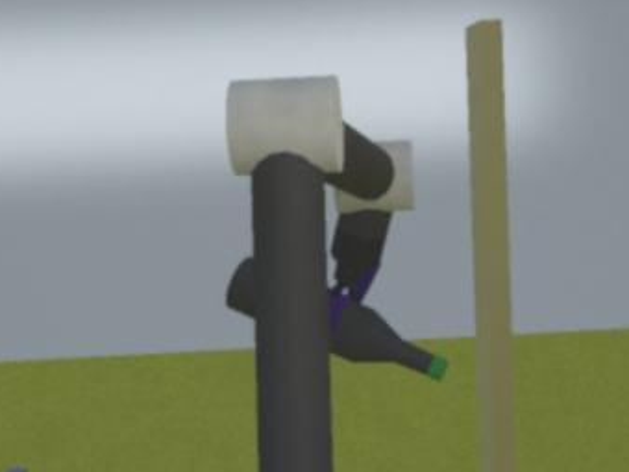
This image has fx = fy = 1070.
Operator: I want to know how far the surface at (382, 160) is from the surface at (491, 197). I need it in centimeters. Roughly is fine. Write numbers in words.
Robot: One hundred twenty-seven centimetres
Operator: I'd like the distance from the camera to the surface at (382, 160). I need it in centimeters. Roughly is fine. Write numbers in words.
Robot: One hundred eighteen centimetres
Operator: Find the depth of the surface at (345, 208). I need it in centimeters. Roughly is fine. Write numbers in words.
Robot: One hundred twenty-eight centimetres
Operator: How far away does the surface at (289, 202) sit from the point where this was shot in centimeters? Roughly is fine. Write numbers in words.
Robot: Ninety-one centimetres
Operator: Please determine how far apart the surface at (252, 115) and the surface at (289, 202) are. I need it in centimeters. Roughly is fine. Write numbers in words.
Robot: Eight centimetres
